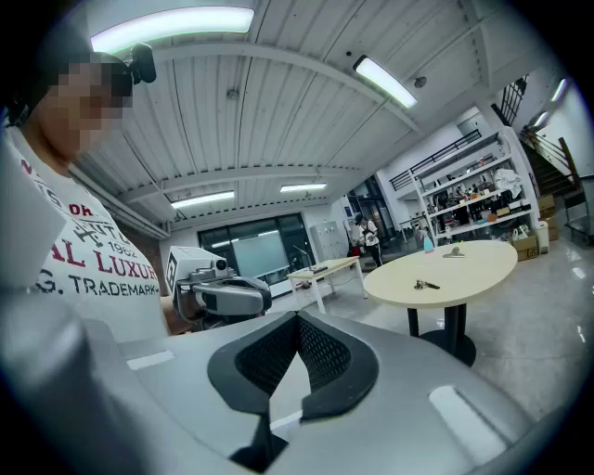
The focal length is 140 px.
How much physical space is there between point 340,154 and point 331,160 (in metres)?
0.23

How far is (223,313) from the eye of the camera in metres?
0.13

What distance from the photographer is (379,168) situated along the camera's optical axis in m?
3.32

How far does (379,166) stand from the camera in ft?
10.59

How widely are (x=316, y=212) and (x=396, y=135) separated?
132.22 inches

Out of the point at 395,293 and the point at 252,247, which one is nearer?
the point at 395,293

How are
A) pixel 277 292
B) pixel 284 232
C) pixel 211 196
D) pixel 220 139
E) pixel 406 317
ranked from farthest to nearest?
pixel 284 232
pixel 277 292
pixel 211 196
pixel 220 139
pixel 406 317

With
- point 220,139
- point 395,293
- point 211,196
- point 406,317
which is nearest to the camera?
point 395,293

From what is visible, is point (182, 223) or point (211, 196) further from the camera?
point (182, 223)

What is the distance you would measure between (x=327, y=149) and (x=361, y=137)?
29.98 inches

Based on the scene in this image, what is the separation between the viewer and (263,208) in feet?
14.21

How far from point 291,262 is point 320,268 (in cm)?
268.0

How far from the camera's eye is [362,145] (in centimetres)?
258.8

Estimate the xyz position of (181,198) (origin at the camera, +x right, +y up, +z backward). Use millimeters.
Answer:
(-2500, 856, -2457)

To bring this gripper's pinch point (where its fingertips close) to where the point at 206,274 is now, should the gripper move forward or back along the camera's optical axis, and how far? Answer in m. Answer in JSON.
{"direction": "forward", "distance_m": 0.072}

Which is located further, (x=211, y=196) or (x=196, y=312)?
(x=211, y=196)

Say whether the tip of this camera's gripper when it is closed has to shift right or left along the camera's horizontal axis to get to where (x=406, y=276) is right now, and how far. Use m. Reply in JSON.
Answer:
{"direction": "right", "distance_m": 0.669}

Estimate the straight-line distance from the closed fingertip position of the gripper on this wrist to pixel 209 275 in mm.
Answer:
143

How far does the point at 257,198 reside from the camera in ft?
12.30

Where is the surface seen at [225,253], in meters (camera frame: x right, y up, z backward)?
(-2.173, -0.483, -3.924)

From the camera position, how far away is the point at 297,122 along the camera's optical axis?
1746mm

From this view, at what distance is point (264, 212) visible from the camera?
445.1 cm

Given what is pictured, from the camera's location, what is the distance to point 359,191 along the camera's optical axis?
5.33 metres

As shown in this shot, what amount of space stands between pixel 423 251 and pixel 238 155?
9.155ft

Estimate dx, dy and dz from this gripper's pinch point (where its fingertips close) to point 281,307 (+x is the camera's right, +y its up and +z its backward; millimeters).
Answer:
(-366, -1604, -3001)

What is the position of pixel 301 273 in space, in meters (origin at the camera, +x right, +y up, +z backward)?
(0.061, -0.582, -2.248)

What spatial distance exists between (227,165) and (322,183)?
7.016ft
